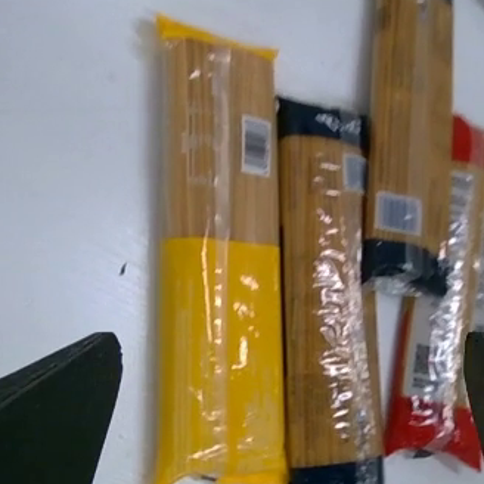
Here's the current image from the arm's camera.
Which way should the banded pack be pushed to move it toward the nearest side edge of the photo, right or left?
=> Right
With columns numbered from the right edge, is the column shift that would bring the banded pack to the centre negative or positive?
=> Positive
